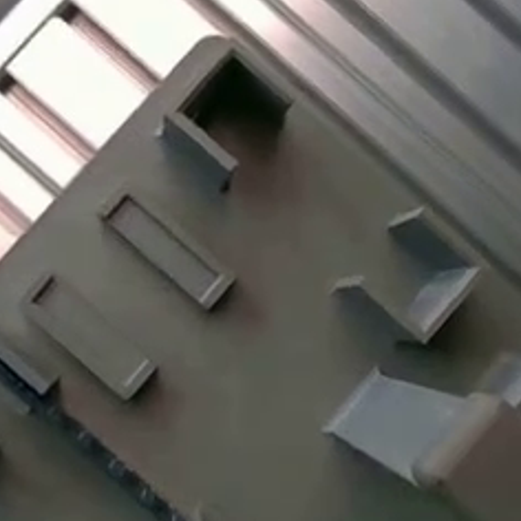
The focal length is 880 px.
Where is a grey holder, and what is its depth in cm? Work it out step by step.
Position in the image: (469, 447)
Endpoints: (422, 489), (485, 396)
Span in the image = sqrt((485 - 422)**2 + (489 - 396)**2) = 112 px
Real span ~ 2.8 cm
Distance from the camera = focal length * real span / span in the image = 880 * 2.8 / 112 = 22.0 cm
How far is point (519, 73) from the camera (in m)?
0.364
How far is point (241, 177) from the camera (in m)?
0.354
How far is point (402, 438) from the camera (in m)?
0.260
